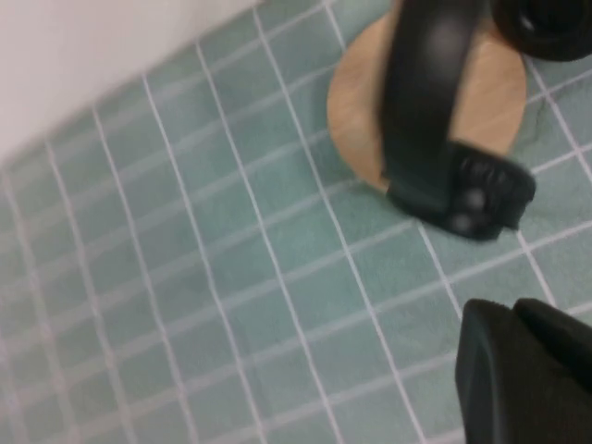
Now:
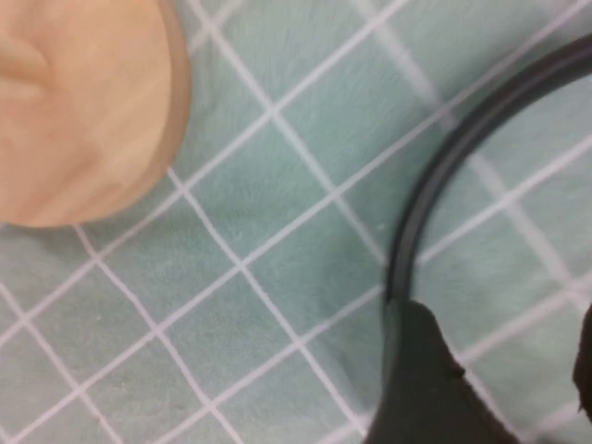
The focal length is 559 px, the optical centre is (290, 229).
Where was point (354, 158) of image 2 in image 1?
out of view
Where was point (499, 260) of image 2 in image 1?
out of view
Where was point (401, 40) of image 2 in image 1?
out of view
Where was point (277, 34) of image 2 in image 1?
out of view
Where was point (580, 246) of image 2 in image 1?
out of view
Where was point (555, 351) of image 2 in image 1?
out of view
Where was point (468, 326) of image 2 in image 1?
out of view
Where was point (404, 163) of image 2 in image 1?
out of view
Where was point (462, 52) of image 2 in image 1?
out of view
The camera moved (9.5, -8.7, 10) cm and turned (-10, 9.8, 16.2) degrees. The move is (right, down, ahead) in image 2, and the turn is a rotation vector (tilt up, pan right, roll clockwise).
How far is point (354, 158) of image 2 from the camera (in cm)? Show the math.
Same point in image 1: out of view, so can't triangulate
Depth ≈ 19.8 cm
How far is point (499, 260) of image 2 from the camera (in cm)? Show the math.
Same point in image 1: out of view, so can't triangulate
Depth ≈ 18.9 cm
